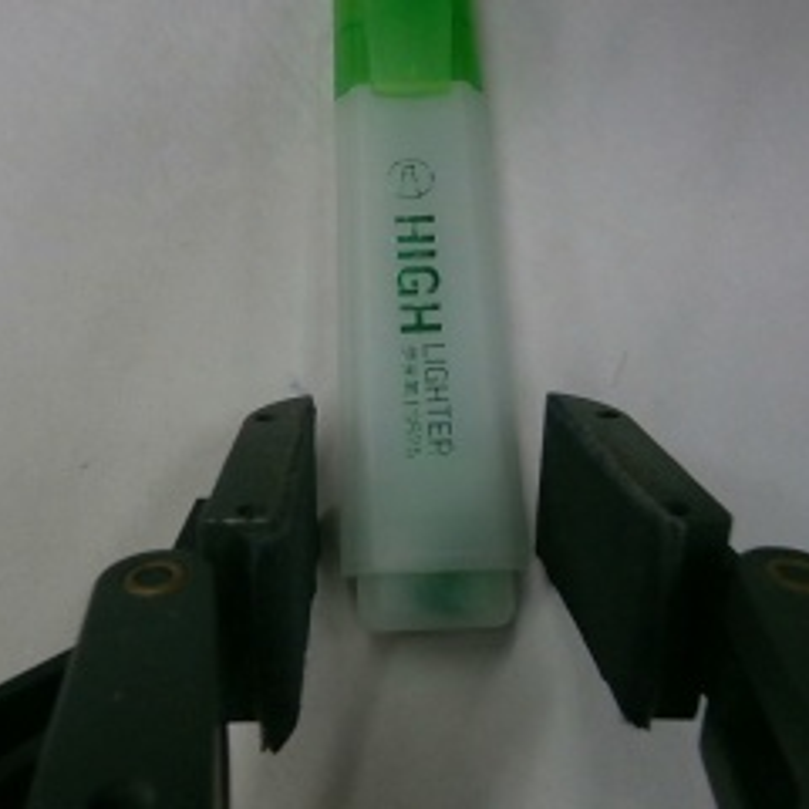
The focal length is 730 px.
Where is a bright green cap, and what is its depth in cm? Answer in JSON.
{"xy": [402, 38], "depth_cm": 11.9}
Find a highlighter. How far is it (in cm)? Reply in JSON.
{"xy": [433, 497], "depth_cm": 9.9}
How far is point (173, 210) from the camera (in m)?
0.128
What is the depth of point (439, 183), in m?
0.114
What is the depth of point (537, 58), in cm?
13.5
